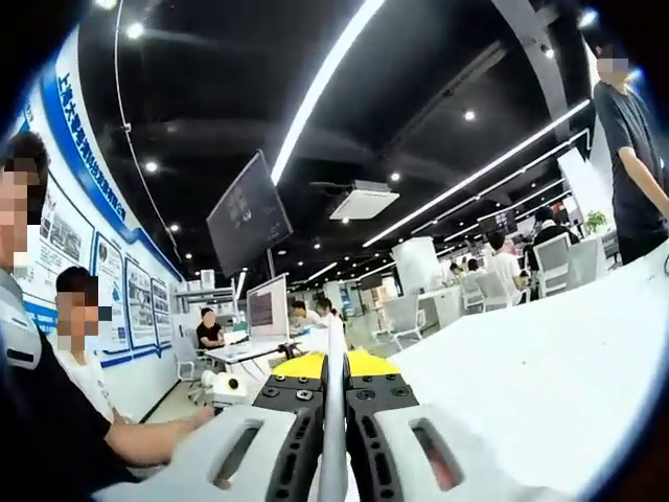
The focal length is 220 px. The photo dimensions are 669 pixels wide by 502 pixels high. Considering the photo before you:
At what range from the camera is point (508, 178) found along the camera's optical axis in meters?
3.732

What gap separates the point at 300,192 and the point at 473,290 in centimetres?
307.1

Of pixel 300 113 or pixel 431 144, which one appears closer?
pixel 300 113

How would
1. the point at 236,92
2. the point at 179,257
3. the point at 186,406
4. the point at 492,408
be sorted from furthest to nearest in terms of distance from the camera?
1. the point at 179,257
2. the point at 186,406
3. the point at 236,92
4. the point at 492,408

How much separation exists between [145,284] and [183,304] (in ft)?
8.710

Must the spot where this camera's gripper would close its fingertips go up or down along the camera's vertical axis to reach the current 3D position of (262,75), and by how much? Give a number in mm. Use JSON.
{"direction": "up", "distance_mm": 1662}

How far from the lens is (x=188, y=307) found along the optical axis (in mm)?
4845

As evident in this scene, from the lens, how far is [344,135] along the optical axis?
2.433 meters

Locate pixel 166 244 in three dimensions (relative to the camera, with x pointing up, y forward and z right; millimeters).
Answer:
(200, 3459, -3341)

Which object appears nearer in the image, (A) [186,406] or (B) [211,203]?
(A) [186,406]

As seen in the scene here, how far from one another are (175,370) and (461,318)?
414.6cm

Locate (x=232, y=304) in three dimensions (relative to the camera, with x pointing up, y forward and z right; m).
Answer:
(-1.117, 4.418, -2.254)

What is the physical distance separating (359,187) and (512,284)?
237.4cm

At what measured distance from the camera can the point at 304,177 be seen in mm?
3038

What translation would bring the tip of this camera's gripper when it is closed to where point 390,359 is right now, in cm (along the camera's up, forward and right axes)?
(-32.3, 58.6, 18.9)

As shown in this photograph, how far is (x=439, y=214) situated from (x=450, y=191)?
1452 mm

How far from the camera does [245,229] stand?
845 mm

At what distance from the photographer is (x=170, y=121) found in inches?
57.30

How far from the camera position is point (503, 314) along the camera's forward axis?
706 mm

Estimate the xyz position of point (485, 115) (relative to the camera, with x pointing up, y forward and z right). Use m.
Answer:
(2.034, 2.179, 2.210)

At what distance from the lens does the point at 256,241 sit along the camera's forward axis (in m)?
0.815

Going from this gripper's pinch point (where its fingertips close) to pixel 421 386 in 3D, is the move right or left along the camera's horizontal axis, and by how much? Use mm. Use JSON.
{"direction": "right", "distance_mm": 184}

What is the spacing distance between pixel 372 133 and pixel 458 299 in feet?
9.122

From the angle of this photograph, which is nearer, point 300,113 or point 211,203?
point 300,113

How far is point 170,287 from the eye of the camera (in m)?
3.599

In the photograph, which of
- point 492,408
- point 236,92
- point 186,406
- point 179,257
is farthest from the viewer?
point 179,257

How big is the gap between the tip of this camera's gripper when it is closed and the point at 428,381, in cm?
43.1
